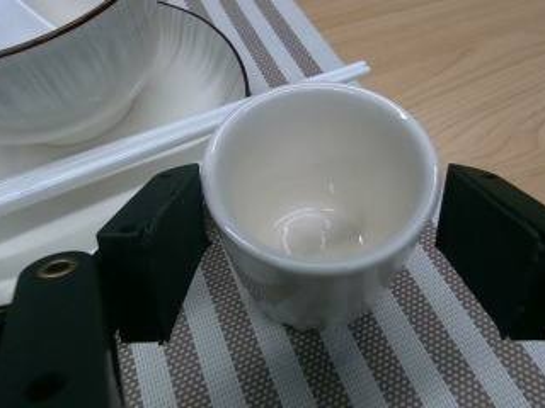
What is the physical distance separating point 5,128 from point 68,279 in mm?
108

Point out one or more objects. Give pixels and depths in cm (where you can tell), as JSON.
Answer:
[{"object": "striped placemat", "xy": [416, 339], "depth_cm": 13.7}, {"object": "small white cup", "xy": [322, 196]}]

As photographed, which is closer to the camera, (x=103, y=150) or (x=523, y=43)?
(x=103, y=150)

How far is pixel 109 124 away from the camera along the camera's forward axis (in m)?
0.186

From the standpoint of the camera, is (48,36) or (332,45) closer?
(48,36)

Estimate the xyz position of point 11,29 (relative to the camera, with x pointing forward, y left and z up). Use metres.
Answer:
(0.181, 0.122, 0.082)

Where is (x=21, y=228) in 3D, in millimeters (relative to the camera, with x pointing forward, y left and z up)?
(169, 109, -11)

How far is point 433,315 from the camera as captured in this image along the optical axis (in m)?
0.140

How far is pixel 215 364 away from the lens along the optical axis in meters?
0.139

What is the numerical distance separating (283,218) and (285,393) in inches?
2.57

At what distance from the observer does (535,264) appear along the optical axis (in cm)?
7.0

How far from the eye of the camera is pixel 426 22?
24.1 cm

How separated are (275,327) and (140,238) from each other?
86 millimetres

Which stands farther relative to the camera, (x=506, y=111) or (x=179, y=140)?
(x=506, y=111)

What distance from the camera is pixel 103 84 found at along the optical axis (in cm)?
14.7

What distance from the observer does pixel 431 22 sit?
0.790 ft

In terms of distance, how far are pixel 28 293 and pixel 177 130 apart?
0.316 feet

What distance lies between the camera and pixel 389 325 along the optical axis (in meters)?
0.140
